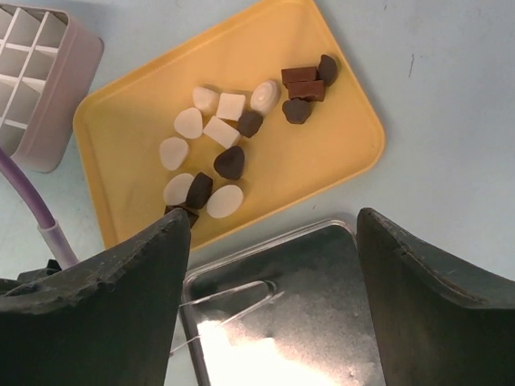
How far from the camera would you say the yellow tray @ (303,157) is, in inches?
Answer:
I'd estimate 15.2 in.
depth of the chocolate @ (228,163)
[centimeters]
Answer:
Looks like 38.6 cm.
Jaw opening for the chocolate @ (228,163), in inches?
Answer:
Looks like 1.2 in.
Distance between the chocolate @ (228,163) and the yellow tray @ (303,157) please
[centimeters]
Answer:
They're about 7.3 cm apart.
